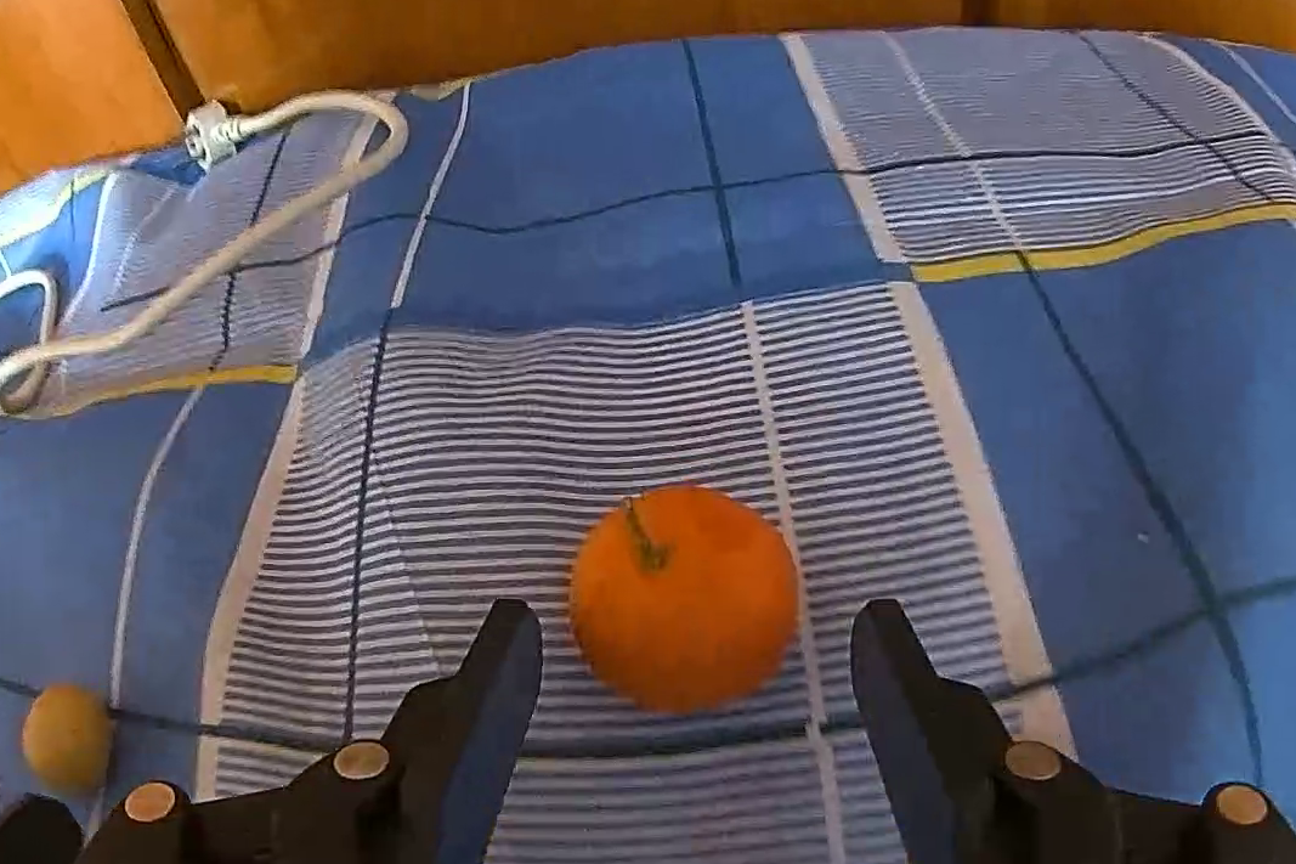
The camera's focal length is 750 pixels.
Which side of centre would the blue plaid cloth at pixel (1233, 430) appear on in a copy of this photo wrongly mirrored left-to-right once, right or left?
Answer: Left
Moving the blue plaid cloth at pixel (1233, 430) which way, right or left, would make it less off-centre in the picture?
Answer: Left
